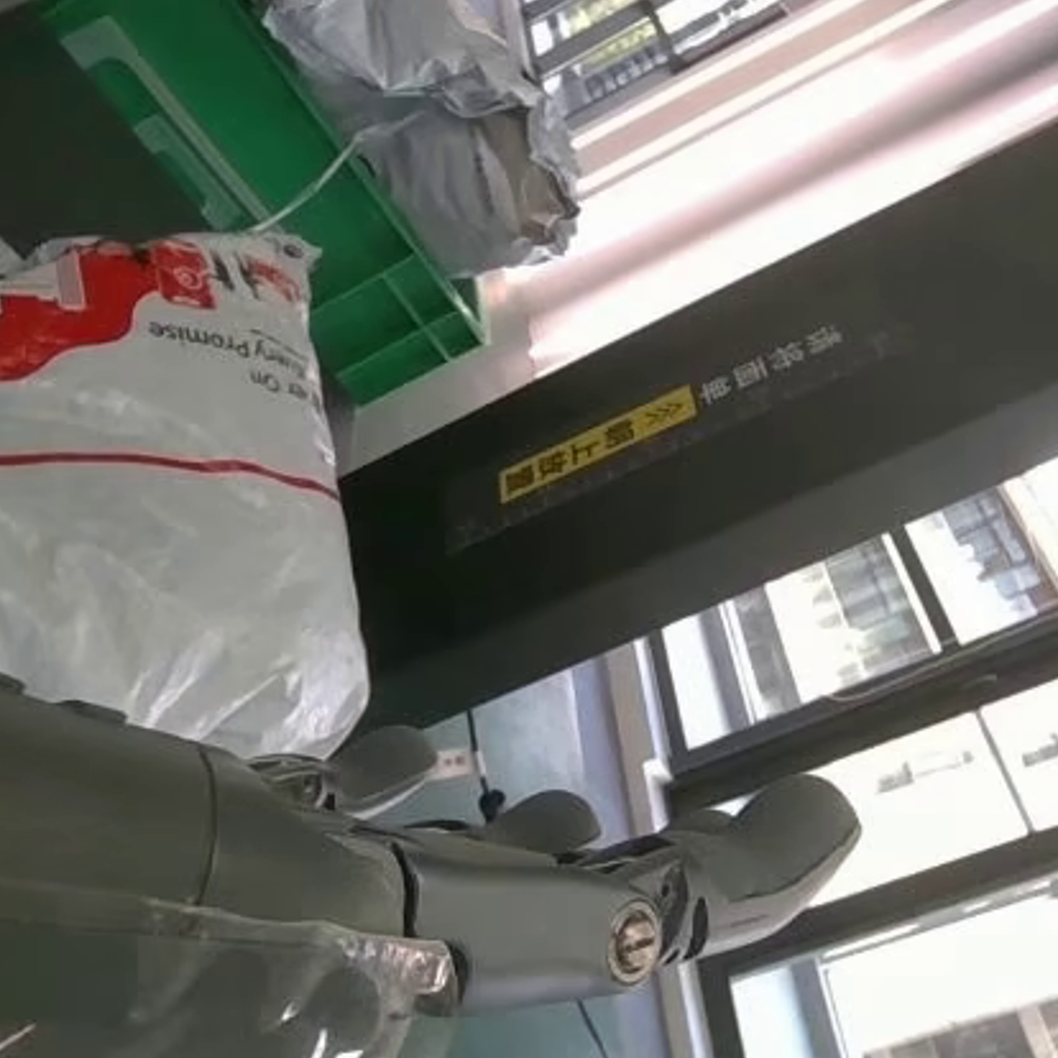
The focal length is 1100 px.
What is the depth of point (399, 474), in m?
0.533
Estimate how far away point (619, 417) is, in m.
0.485
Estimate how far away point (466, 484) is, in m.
0.507
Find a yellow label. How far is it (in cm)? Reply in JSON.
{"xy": [668, 410], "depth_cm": 47.5}
